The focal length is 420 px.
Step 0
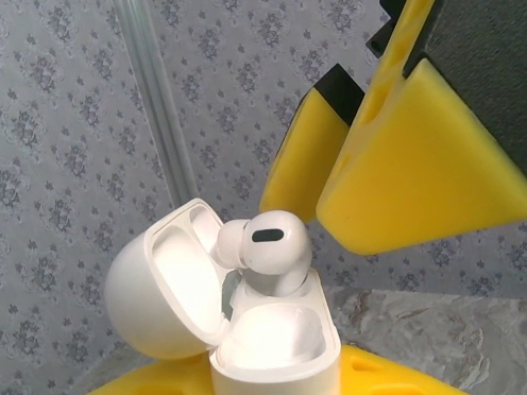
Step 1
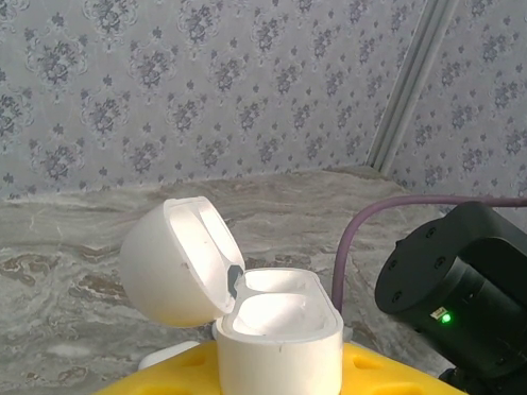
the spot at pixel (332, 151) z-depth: 86.3 cm
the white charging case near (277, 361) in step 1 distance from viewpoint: 5.8 cm
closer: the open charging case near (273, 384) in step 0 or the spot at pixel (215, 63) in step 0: The open charging case near (273, 384) in step 0
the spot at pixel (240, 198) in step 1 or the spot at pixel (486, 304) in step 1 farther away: The spot at pixel (240, 198) in step 1
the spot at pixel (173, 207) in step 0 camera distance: 83.8 cm
